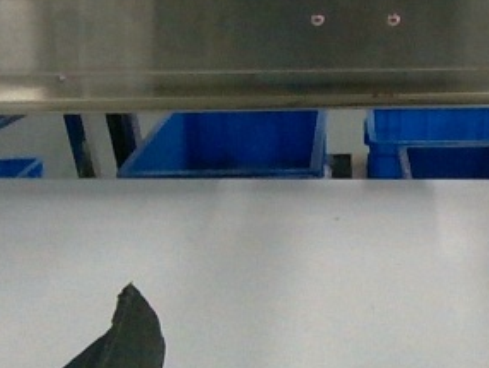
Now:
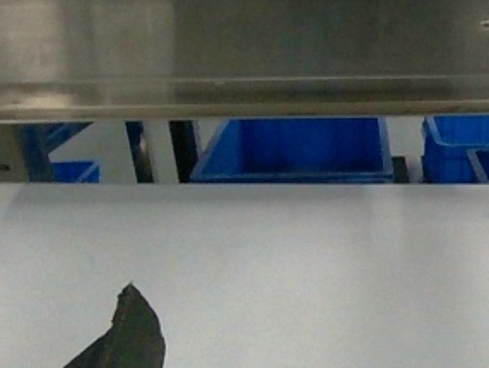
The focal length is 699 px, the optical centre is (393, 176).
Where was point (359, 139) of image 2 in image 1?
[303, 134]
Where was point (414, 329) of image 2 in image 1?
[224, 321]
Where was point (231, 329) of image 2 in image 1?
[44, 320]
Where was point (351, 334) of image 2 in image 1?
hidden
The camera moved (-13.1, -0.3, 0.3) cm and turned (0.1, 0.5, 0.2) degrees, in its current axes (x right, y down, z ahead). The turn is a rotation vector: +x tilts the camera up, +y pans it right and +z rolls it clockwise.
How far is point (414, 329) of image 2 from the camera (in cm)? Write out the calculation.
In image 1: (224, 321)
Lens distortion: small
Corrected for the turn = (224, 321) rotated by (-0.1, -0.5, -0.2) degrees = (218, 323)
Parallax in x = 218 - 414 = -196 px
Pixels from centre = 218 - 393 = -175 px
Depth = (focal length * move right - pixels from centre * move ahead) / parallax = (699 * (-13.1) - (-175) * 0.3) / (-196) = (-9156.9 - (-52.5)) / (-196) = -9104.4 / (-196) = 46.5 cm
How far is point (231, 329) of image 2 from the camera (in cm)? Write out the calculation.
In image 1: (44, 320)
Lens distortion: small
Corrected for the turn = (44, 320) rotated by (-0.1, -0.5, -0.2) degrees = (37, 323)
Parallax in x = 37 - 231 = -194 px
Pixels from centre = 37 - 393 = -356 px
Depth = (focal length * move right - pixels from centre * move ahead) / parallax = (699 * (-13.1) - (-356) * 0.3) / (-194) = (-9156.9 - (-106.8)) / (-194) = -9050.1 / (-194) = 46.6 cm
